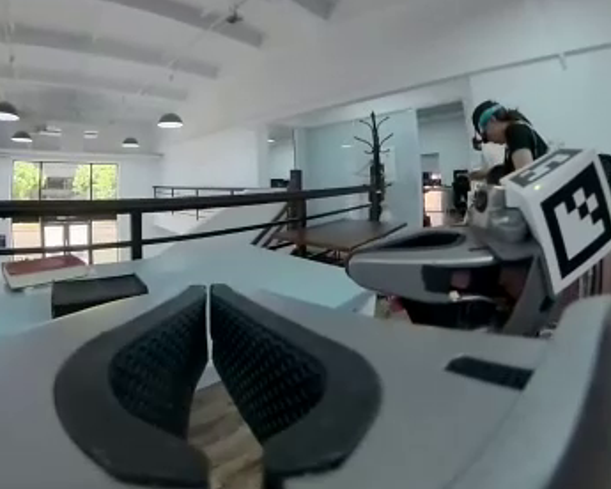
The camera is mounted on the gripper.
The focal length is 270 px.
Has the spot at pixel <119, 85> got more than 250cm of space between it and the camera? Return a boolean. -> true
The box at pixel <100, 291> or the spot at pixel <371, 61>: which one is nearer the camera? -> box at pixel <100, 291>
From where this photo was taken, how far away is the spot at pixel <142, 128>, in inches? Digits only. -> 218.5
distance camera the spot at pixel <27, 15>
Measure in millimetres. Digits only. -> 1434
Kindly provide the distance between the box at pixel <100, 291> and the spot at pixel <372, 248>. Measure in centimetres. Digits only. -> 67.2
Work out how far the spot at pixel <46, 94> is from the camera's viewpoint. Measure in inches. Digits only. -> 130.3
